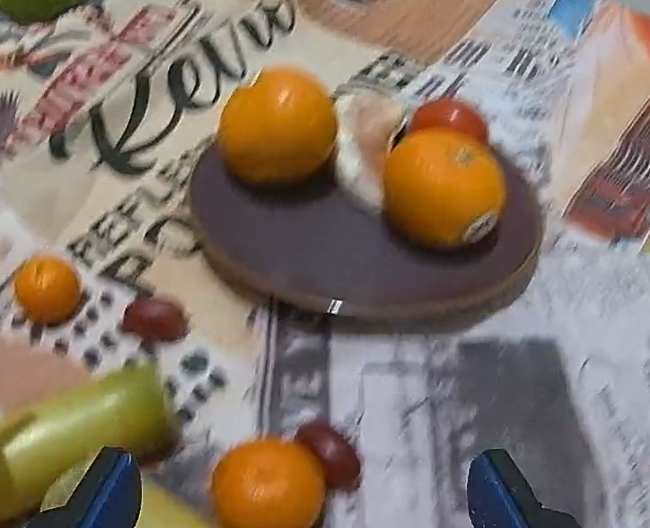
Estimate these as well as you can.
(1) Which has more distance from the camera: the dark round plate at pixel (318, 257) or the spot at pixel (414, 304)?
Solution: the dark round plate at pixel (318, 257)
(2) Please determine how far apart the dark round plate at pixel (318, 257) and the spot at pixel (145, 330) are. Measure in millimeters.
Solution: 93 millimeters
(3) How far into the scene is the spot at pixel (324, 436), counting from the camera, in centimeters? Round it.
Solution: 19 centimeters
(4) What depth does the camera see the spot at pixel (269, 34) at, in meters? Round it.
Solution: 0.46 meters
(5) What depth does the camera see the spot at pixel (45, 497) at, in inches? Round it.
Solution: 6 inches
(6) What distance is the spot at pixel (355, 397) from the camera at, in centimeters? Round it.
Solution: 22 centimeters
